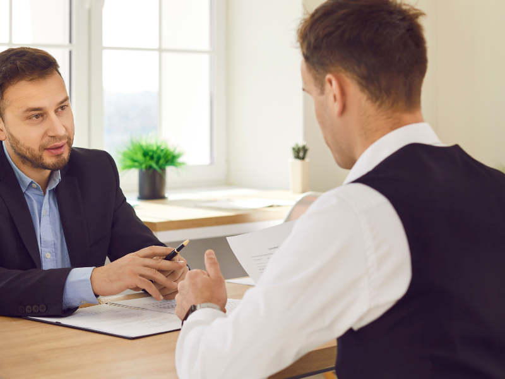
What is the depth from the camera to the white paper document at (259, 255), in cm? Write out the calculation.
Edges: (226, 238), (295, 221)
Real size across the view ≈ 12.9 cm
Apparent size = √((295 - 226)² + (238 - 221)²) = 71 px
Focal length ≈ 1350 px
Distance from the camera = focal length · real size / apparent size = 1350 · 12.9 / 71 = 245.3 cm
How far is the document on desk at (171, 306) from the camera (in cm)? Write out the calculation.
Edges: (106, 303), (236, 307)
Real size across the view ≈ 23.4 cm
Apparent size = √((236 - 106)² + (307 - 303)²) = 130 px
Distance from the camera = focal length · real size / apparent size = 1350 · 23.4 / 130 = 243.0 cm
